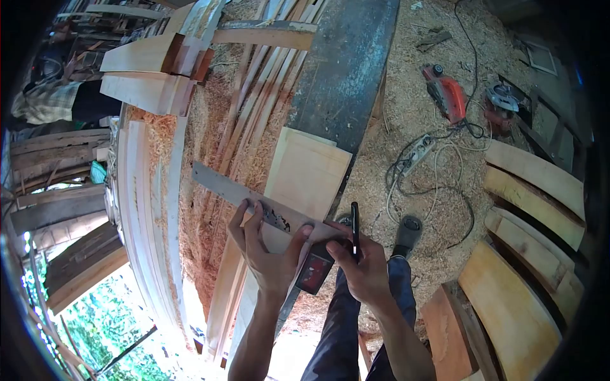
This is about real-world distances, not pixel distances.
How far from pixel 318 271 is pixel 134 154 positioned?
57.8 centimetres

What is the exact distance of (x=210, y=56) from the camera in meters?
0.335

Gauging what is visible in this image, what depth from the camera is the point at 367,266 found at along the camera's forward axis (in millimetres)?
227

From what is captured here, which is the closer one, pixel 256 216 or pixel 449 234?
pixel 256 216

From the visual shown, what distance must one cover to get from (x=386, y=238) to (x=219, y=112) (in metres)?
1.036

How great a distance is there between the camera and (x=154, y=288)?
57.9 centimetres

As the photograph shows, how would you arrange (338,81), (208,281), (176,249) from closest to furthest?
(338,81), (176,249), (208,281)

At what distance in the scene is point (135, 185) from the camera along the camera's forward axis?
442 millimetres

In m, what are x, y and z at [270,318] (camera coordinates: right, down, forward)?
(-0.046, 0.198, 0.256)

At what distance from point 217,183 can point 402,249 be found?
79.2cm

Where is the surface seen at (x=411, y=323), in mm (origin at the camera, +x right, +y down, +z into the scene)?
(333, 398, 416)

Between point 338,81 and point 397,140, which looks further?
point 397,140

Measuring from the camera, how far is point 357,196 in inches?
31.74

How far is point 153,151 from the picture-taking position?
1.455 ft

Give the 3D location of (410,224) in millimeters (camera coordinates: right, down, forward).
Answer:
(472, 145, 734)

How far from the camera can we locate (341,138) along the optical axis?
286mm

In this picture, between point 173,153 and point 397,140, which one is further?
point 397,140

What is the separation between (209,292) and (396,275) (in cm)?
97.1

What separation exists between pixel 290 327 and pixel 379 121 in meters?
1.398

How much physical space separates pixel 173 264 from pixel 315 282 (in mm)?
594

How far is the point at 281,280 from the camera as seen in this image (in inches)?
10.19

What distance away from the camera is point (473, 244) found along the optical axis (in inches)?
24.99

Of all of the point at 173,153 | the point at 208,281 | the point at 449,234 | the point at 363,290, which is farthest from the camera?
the point at 208,281
